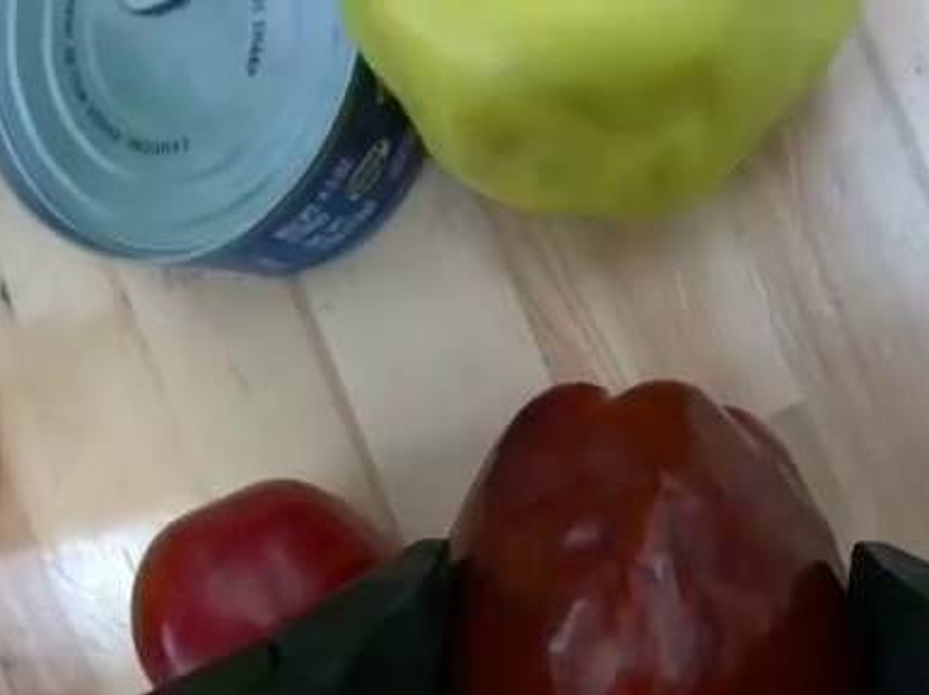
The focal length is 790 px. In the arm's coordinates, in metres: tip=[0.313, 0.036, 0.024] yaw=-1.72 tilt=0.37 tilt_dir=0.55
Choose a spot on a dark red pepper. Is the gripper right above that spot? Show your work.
Dark red pepper: at (645, 631)
Spot straight below the gripper: (653, 572)
Error right in the picture ~ 0.002 m
Error up in the picture ~ -0.001 m
Picture right, in the arm's axes = (cos(yaw), sin(yaw)) = (cos(-1.72), sin(-1.72)) = (-0.149, -0.989)
Picture up, in the arm's axes = (-sin(yaw), cos(yaw)) = (0.989, -0.149)
Move = error right * picture right + error up * picture up = 0.002 * (-0.149, -0.989) + (-0.001) * (0.989, -0.149) = (-0.001, -0.002) m
Goal = tip + move = (0.313, 0.036) + (-0.001, -0.002) = (0.312, 0.034) m
Length of the move = sqrt((-0.001)**2 + (-0.002)**2) = 0.002 m
Lined up (within 0.02 m)? 0.002 < 0.02, so yes
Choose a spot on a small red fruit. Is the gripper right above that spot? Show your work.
Small red fruit: at (252, 575)
Spot straight below the gripper: (653, 572)
Error right in the picture ~ -0.072 m
Error up in the picture ~ -0.008 m
Picture right, in the arm's axes = (cos(yaw), sin(yaw)) = (cos(-1.72), sin(-1.72)) = (-0.149, -0.989)
Picture up, in the arm's axes = (-sin(yaw), cos(yaw)) = (0.989, -0.149)
Move = error right * picture right + error up * picture up = -0.072 * (-0.149, -0.989) + (-0.008) * (0.989, -0.149) = (0.003, 0.072) m
Goal = tip + move = (0.313, 0.036) + (0.003, 0.072) = (0.316, 0.108) m
Length of the move = sqrt(0.003**2 + 0.072**2) = 0.072 m
Lined up (within 0.02 m)? 0.072 >= 0.02, so no
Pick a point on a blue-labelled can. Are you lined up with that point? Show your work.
Blue-labelled can: at (167, 121)
Spot straight below the gripper: (653, 572)
Error right in the picture ~ -0.093 m
Error up in the picture ~ 0.073 m
Picture right, in the arm's axes = (cos(yaw), sin(yaw)) = (cos(-1.72), sin(-1.72)) = (-0.149, -0.989)
Picture up, in the arm's axes = (-sin(yaw), cos(yaw)) = (0.989, -0.149)
Move = error right * picture right + error up * picture up = -0.093 * (-0.149, -0.989) + 0.073 * (0.989, -0.149) = (0.086, 0.081) m
Goal = tip + move = (0.313, 0.036) + (0.086, 0.081) = (0.399, 0.117) m
Length of the move = sqrt(0.086**2 + 0.081**2) = 0.118 m
Lined up (within 0.02 m)? 0.118 >= 0.02, so no
